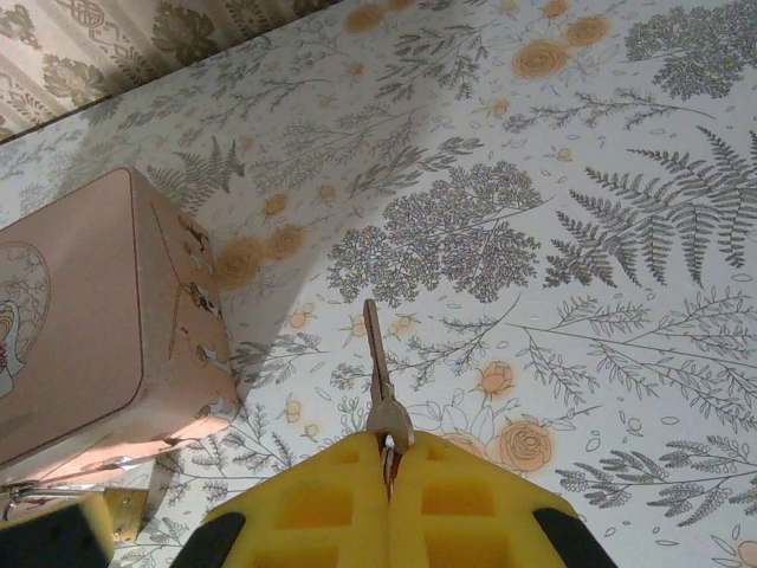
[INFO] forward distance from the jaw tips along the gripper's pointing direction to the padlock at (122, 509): 132 mm
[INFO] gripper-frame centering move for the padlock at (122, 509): 163 mm left, 178 mm down
